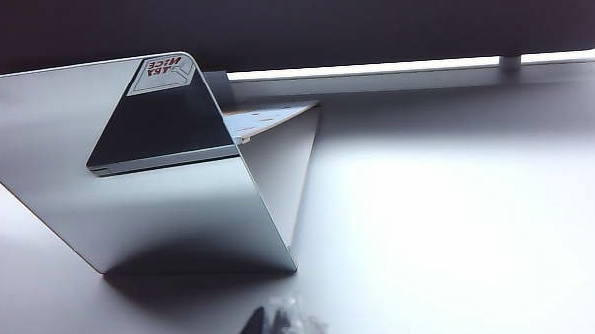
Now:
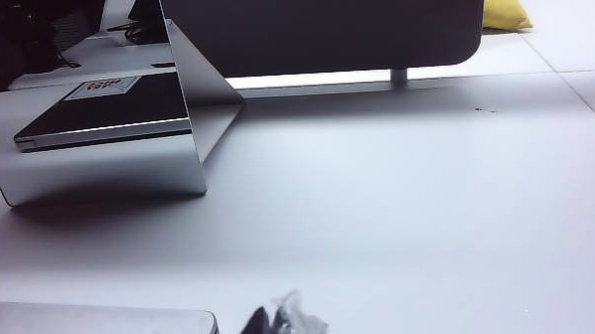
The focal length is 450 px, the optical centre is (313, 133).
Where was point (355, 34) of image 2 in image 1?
[458, 23]
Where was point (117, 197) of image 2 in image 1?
[204, 267]
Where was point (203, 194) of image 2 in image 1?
[293, 273]
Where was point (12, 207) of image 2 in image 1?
[102, 274]
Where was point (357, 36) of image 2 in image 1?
[460, 25]
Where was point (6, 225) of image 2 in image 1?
[103, 301]
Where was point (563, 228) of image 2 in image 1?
out of view
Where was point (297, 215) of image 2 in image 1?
[400, 319]
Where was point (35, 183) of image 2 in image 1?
[122, 257]
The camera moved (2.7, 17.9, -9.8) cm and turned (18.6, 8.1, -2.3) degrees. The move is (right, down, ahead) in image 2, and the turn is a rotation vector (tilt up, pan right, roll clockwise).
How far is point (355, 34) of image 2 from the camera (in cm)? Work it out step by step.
In image 1: (458, 23)
Lens distortion: small
Without the rotation = (458, 23) rotated by (-18.6, -8.1, 2.3) degrees = (389, 177)
Parallax in y = 177 - 34 = 143 px
Pixels from centre = 177 - 133 = 44 px
Depth = (focal length * move down - pixels from centre * move ahead) / parallax = (450 * 17.9 - 44 * (-9.8)) / 143 = (8055 - (-431.2)) / 143 = 8486.2 / 143 = 59.3 cm
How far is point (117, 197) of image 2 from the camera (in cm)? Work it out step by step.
In image 1: (204, 267)
Lens distortion: small
Without the rotation = (204, 267) rotated by (-18.6, -8.1, 2.3) degrees = (97, 456)
Parallax in y = 456 - 197 = 259 px
Pixels from centre = 456 - 133 = 323 px
Depth = (focal length * move down - pixels from centre * move ahead) / parallax = (450 * 17.9 - 323 * (-9.8)) / 259 = (8055 - (-3165.4)) / 259 = 11220.4 / 259 = 43.3 cm
